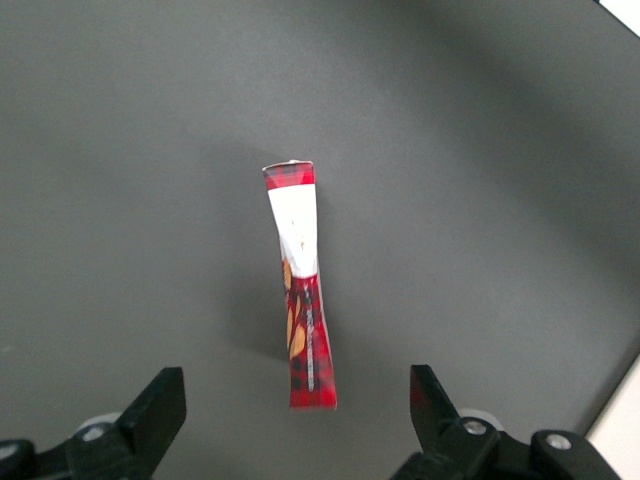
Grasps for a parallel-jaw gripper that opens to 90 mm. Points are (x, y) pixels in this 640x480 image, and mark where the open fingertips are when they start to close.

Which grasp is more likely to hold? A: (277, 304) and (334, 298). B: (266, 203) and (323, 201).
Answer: A

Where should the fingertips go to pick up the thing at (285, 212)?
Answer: [[275, 288], [331, 283]]

